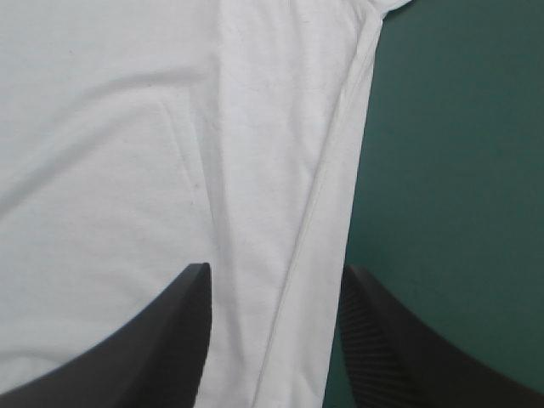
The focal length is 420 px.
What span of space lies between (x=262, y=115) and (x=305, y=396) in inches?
8.32

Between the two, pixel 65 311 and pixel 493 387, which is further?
pixel 65 311

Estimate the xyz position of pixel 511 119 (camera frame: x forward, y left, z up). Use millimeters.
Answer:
(307, -174, 47)

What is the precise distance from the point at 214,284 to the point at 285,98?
0.16m

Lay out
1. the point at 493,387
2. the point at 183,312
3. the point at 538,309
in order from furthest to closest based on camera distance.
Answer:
the point at 538,309 → the point at 183,312 → the point at 493,387

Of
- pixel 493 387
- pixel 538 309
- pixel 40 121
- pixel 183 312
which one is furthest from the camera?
pixel 40 121

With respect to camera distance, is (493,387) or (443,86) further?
(443,86)

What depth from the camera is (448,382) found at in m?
0.07

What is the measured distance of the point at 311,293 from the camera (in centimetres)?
31.1

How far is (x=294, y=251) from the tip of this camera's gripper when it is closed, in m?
0.20

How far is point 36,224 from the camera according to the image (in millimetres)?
355

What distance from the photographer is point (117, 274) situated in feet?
1.11

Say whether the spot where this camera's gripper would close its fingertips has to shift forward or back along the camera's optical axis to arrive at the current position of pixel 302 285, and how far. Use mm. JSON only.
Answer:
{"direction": "forward", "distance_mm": 192}

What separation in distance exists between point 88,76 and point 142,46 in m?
0.05

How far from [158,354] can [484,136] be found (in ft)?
0.99

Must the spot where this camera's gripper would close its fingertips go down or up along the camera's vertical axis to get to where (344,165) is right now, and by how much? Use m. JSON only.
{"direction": "up", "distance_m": 0.047}

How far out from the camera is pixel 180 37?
0.35 meters

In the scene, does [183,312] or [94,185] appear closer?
[183,312]

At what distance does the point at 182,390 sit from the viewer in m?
0.09

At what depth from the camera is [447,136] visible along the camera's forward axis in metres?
0.31

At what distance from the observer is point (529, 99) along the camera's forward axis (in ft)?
1.00

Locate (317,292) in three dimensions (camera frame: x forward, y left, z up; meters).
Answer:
(0.311, -0.034, -0.080)

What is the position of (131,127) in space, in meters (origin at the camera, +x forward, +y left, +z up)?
(0.350, 0.116, 0.047)

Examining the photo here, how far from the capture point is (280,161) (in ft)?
1.08

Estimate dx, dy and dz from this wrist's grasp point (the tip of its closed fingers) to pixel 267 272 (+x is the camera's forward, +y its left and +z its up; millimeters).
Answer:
(200, 4, -36)

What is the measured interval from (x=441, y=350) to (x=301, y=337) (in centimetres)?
24.4

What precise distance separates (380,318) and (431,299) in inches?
9.56
